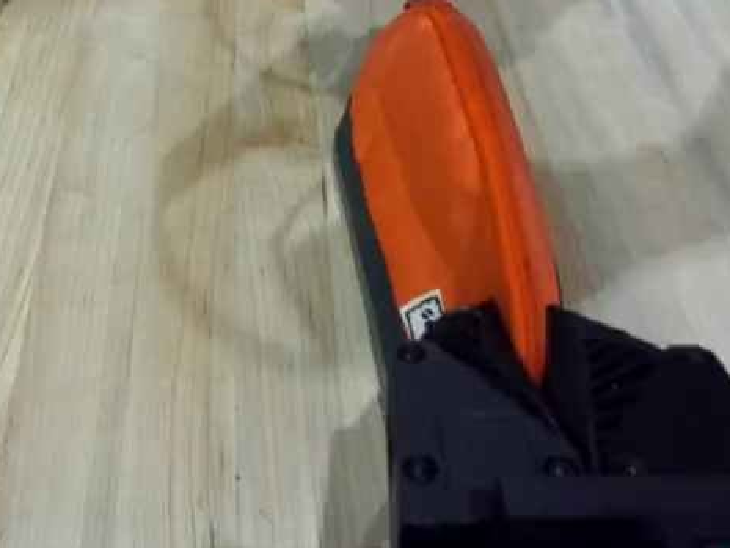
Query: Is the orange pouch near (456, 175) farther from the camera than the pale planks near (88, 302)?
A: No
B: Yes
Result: A
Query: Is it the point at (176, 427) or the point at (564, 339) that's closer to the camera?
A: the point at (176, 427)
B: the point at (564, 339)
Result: B
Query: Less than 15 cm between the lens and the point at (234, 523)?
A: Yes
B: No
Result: B
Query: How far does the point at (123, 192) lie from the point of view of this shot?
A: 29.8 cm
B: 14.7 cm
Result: A
